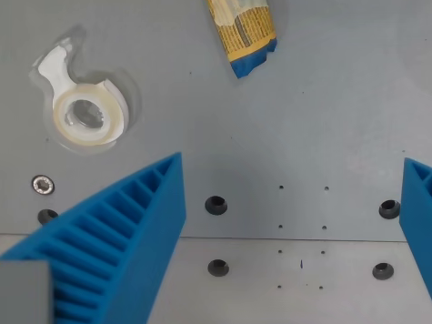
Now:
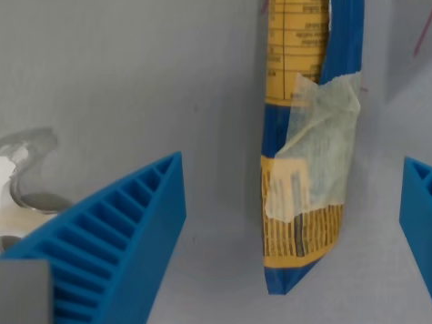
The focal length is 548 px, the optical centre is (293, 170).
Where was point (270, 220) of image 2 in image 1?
[221, 28]
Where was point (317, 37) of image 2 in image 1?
out of view
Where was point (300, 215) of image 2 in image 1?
[237, 17]
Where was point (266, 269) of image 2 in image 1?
[230, 63]
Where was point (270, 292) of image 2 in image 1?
[238, 77]
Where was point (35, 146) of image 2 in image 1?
[74, 39]
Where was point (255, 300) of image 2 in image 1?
[245, 107]
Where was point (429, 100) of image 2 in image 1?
out of view
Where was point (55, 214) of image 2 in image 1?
[101, 83]
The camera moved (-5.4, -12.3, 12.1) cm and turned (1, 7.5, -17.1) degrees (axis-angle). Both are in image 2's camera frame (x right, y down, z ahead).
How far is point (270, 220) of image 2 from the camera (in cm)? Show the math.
In image 1: (221, 28)
Lens distortion: small
Without the rotation = (221, 28) rotated by (-1, -7.5, 17.1) degrees = (193, 9)
Parallax in y = 9 − 220 = -211 px
Pixels from centre = 9 − 170 = -161 px
Depth = (focal length × move down − pixels from centre × move ahead) / parallax = (548 × (-12.3) − (-161) × 12.1) / (-211) = (-6740.4 − (-1948.1)) / (-211) = -4792.3 / (-211) = 22.7 cm
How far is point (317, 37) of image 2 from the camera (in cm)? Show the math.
In image 1: out of view, so can't triangulate
Depth by eye ≈ 19.7 cm
